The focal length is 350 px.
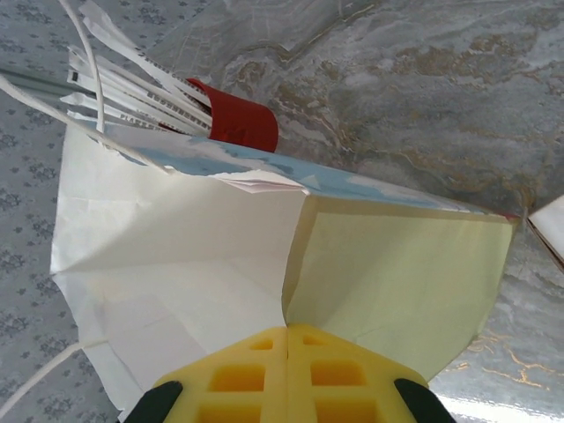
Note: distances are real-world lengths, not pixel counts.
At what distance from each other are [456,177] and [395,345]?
22.4cm

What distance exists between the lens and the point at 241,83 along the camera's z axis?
1.604ft

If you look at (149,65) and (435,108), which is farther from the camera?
(149,65)

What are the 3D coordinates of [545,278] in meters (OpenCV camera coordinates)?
(0.220, 0.055, 0.285)

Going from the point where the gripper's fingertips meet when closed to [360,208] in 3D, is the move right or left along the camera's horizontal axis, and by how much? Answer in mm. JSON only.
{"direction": "right", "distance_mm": 23}

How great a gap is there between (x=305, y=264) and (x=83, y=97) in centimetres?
38.2

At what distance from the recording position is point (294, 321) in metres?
0.10

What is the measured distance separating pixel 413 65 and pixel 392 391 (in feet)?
1.18

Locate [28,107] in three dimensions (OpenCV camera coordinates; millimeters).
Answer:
(-515, -211, 689)

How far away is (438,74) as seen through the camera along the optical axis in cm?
33.3

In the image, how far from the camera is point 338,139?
0.40m

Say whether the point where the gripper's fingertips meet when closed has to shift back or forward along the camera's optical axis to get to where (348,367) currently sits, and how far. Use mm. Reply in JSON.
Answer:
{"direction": "back", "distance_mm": 22}

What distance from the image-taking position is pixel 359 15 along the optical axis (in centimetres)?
38.1

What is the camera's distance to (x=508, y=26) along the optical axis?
0.981ft

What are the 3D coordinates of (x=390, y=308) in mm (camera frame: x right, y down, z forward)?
(45, 40, 142)

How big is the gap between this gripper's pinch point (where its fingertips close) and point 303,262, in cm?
2.2

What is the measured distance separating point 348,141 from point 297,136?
2.83 inches

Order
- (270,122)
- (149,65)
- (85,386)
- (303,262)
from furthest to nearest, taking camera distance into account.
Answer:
(85,386), (270,122), (149,65), (303,262)

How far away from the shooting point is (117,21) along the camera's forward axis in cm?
56.4

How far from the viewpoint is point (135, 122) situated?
396 millimetres

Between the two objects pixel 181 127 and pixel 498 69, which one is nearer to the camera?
pixel 498 69

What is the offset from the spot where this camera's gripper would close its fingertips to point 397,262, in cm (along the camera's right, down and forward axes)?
(4.4, -1.6, 4.2)

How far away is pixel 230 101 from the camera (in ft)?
1.28

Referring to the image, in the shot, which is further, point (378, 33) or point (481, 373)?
point (378, 33)

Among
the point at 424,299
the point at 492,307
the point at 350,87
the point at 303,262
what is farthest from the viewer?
the point at 350,87

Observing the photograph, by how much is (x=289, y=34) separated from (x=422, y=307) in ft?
1.28

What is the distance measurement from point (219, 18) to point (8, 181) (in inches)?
19.75
